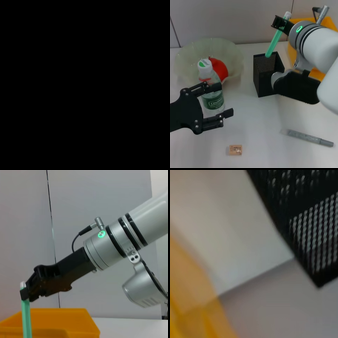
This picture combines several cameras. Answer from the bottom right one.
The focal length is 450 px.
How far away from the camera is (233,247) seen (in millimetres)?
366

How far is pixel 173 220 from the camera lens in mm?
311

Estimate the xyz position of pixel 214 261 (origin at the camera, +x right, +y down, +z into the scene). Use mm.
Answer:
(-32, 6, 373)

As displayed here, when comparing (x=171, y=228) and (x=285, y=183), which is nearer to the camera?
(x=285, y=183)

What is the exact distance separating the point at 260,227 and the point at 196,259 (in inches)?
2.18

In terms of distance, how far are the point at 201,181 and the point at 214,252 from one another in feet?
0.276

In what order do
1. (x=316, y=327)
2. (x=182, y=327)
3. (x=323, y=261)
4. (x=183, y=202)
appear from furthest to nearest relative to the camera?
(x=316, y=327)
(x=183, y=202)
(x=323, y=261)
(x=182, y=327)

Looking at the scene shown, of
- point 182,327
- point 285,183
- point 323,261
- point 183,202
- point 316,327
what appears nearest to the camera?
point 285,183

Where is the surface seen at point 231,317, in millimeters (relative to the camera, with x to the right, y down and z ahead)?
(-20, 59, 417)

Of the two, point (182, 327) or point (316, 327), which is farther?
point (316, 327)

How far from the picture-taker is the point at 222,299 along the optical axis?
42.7 cm

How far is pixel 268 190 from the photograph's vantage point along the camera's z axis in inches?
6.55

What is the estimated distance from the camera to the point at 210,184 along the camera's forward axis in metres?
0.296

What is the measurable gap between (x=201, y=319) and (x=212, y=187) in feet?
0.305

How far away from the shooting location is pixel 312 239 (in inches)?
8.56

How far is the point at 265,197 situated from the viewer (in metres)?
0.165

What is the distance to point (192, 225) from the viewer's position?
323mm

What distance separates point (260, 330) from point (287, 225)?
25.0 cm

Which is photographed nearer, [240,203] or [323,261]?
[323,261]

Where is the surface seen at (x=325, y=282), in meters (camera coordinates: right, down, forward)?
(0.035, 0.014, 0.218)

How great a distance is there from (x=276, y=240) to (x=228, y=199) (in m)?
0.082

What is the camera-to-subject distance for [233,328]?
1.349 feet

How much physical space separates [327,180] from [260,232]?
20.7cm
